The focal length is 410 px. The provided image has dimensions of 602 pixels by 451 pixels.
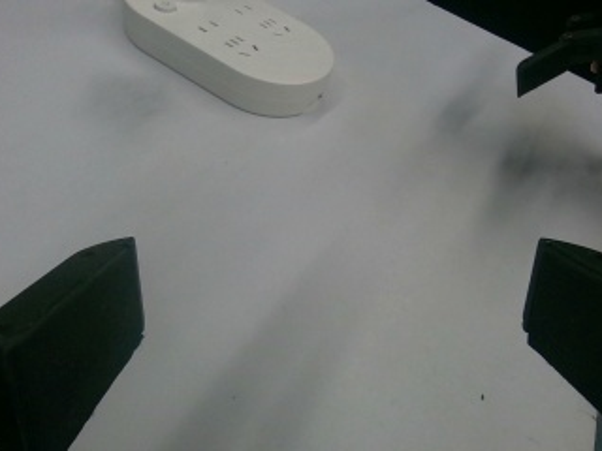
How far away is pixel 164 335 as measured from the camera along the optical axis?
19.4 cm

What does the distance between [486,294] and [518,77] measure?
0.517ft

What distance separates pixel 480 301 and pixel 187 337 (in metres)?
0.17

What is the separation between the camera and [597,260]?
7.7 cm

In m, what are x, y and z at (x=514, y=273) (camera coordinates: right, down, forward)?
(0.142, 0.032, 0.272)

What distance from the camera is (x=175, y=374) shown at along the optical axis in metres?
0.18

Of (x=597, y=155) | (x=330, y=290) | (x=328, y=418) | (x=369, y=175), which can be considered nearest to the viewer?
(x=328, y=418)

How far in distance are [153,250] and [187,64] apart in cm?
15.3

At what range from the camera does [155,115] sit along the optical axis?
27.6 centimetres

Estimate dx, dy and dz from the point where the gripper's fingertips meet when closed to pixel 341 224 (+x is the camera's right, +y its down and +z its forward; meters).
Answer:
(0.017, -0.008, 0.146)

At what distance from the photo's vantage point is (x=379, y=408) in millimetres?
198

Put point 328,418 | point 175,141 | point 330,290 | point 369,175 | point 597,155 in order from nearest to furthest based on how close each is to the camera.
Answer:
point 328,418 → point 330,290 → point 175,141 → point 369,175 → point 597,155

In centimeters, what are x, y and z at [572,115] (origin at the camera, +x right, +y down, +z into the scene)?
(27.6, -11.2, 41.5)

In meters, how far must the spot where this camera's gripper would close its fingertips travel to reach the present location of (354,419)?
0.12

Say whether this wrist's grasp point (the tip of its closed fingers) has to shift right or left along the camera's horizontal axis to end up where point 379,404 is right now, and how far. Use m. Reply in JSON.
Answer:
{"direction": "right", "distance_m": 0.030}

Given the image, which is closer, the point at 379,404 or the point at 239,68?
the point at 379,404

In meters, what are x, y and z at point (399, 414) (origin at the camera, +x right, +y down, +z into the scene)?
(0.048, 0.092, 0.199)

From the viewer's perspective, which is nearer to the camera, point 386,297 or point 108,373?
point 108,373

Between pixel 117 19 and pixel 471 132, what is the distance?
311 mm

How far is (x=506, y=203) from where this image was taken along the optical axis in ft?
1.02

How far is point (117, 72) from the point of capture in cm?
29.2

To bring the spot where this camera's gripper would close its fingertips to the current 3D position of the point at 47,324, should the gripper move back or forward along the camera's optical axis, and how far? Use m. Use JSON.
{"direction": "back", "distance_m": 0.053}

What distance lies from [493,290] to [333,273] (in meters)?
0.11

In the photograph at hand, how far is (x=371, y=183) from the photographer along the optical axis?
288 millimetres

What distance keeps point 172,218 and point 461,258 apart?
184 millimetres

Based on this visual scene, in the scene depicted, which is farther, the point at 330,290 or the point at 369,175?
the point at 369,175

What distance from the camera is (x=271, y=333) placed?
0.680 feet
